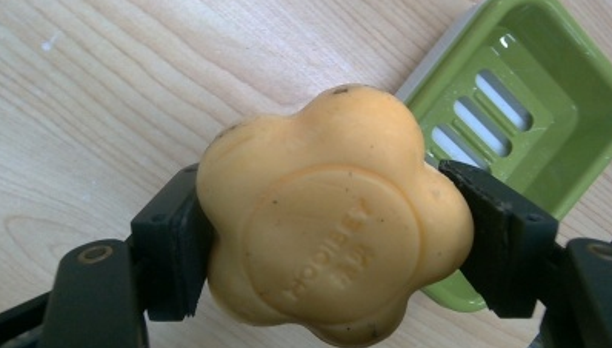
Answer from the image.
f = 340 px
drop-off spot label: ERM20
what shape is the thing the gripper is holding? it's shaped like a flower with rounded petals.
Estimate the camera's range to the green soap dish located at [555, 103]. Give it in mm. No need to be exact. About 169 millimeters.
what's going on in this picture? a gripper is holding a flower-shaped, pale orange bar that looks like soap above a light wooden surface, with a green slotted dish next to it.
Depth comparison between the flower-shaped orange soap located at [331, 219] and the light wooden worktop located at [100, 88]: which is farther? The light wooden worktop.
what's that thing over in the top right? it's a green dish with slots in the bottom, like a soap dish.
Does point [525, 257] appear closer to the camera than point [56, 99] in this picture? Yes.
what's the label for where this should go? it should go to the spot labelled ERM20.
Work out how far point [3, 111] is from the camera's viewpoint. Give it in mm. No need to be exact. About 140 millimeters.
